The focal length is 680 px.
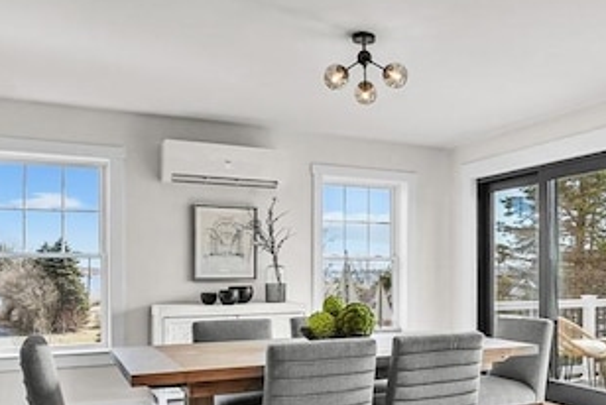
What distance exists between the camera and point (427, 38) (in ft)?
12.3

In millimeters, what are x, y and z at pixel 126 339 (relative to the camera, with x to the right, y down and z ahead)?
(-1352, 1079, 5478)

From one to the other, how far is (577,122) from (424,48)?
1888 mm

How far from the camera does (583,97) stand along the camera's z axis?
4.80 metres

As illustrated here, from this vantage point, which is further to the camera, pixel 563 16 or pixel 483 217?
pixel 483 217

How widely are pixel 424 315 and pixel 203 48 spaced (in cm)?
363

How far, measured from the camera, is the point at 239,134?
6.00m

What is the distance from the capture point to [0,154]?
539 centimetres

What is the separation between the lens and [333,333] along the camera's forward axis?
334 cm

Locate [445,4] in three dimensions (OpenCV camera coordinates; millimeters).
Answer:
(691, -939, 3306)

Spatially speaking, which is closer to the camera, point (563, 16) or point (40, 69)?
point (563, 16)

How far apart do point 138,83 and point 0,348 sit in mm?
2257

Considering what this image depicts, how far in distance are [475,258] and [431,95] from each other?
2029 millimetres

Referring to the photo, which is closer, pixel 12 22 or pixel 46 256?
pixel 12 22

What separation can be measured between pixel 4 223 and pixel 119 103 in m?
1.23

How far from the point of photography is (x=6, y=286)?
5393 millimetres

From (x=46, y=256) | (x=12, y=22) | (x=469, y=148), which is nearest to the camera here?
(x=12, y=22)

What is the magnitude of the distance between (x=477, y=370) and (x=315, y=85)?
2.41m

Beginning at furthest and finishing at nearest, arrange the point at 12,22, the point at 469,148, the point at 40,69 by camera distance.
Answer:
the point at 469,148
the point at 40,69
the point at 12,22

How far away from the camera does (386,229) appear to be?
6634 millimetres

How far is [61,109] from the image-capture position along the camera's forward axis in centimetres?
552

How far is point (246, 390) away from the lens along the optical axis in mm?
3035

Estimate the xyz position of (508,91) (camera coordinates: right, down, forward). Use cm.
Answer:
(145, -78, 473)
